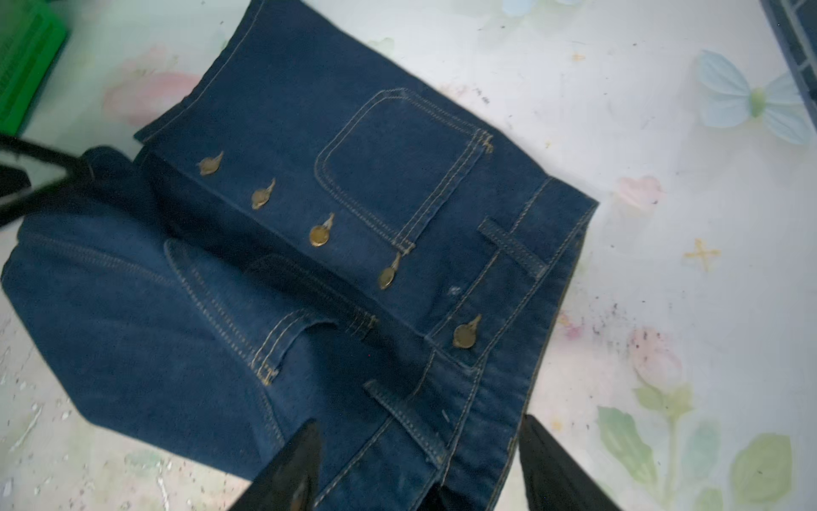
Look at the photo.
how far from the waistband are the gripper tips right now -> Approx. 153mm.
